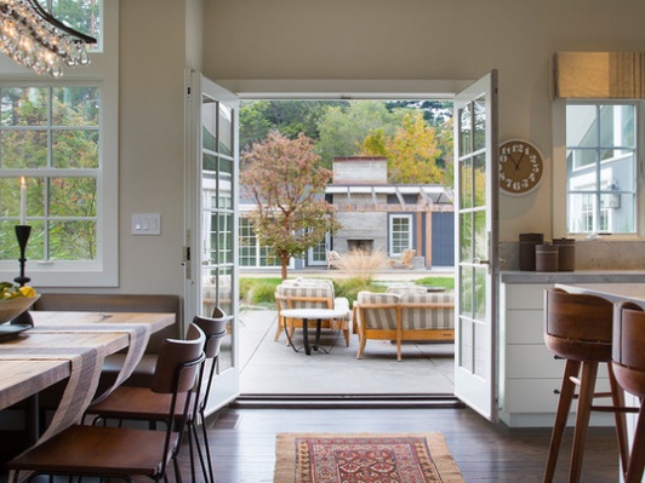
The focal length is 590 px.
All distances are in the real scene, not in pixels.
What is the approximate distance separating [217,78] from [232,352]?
1.98 m

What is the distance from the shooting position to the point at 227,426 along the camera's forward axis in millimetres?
3768

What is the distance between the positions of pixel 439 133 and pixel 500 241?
454 inches

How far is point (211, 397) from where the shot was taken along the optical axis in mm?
3695

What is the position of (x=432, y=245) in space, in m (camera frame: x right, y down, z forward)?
(2.95, 0.10, 15.69)

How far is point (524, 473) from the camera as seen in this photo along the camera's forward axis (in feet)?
9.84

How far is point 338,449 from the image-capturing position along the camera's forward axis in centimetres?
332

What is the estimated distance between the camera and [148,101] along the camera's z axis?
3.85 m

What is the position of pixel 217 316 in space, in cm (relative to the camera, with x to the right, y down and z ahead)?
(-47, 34, 262)

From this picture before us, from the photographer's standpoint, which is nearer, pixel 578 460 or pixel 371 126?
pixel 578 460

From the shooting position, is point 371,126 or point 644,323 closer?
point 644,323

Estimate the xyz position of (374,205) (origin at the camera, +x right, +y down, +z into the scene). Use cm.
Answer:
(137, -97, 1554)

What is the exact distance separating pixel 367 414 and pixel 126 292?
1.82 metres

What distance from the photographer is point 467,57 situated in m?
4.26

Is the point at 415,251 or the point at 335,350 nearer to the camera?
the point at 335,350

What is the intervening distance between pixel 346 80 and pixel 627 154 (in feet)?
7.07

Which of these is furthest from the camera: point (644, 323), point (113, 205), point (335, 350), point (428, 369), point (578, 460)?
point (335, 350)

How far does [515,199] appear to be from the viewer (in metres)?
4.19

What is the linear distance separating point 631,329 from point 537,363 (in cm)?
219

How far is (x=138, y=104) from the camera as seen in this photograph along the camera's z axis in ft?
12.6

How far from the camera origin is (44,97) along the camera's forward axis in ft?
13.0

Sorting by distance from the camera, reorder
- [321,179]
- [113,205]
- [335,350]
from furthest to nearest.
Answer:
[321,179] → [335,350] → [113,205]

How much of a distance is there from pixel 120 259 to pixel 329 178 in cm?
1079
